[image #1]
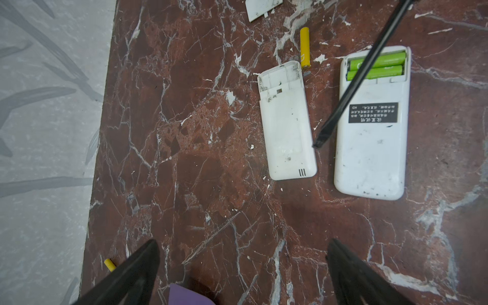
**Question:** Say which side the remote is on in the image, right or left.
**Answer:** Right

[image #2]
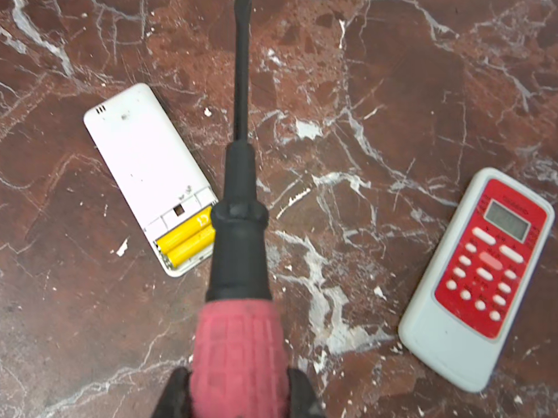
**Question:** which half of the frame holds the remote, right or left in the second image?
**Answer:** Left

